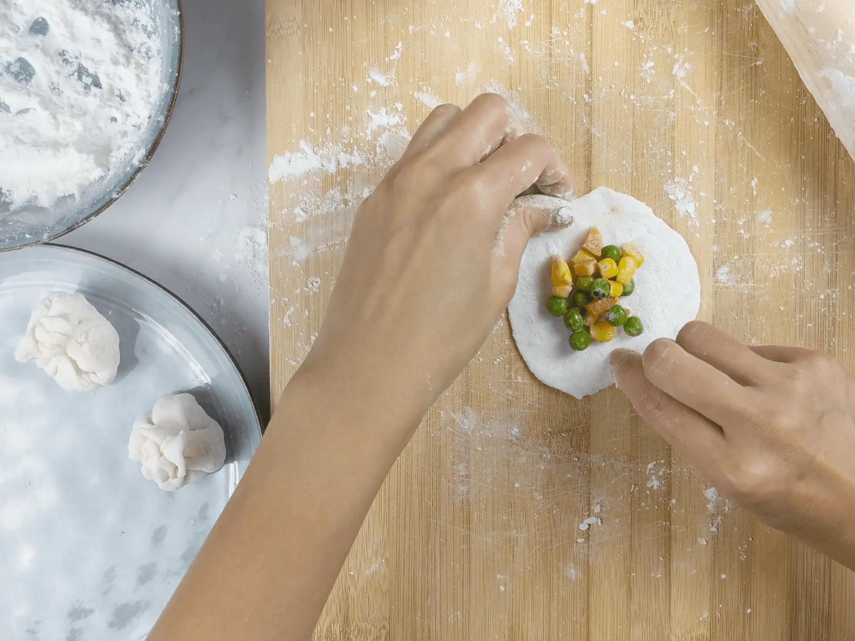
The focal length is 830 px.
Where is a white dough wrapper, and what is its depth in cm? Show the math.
Location: (646, 300)
Opposite edges: (529, 368), (668, 227)
Apparent size = √((668 - 529)² + (368 - 227)²) = 198 px
Physical size ≈ 8.7 cm
Depth = focal length × physical size / apparent size = 830 × 8.7 / 198 = 36.5 cm
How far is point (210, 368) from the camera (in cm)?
37.0
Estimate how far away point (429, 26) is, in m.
0.362
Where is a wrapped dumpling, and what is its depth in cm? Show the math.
Location: (71, 343)
Opposite edges: (33, 309), (112, 379)
Apparent size = √((112 - 33)² + (379 - 309)²) = 106 px
Physical size ≈ 4.6 cm
Depth = focal length × physical size / apparent size = 830 × 4.6 / 106 = 36.0 cm
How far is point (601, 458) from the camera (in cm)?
37.0
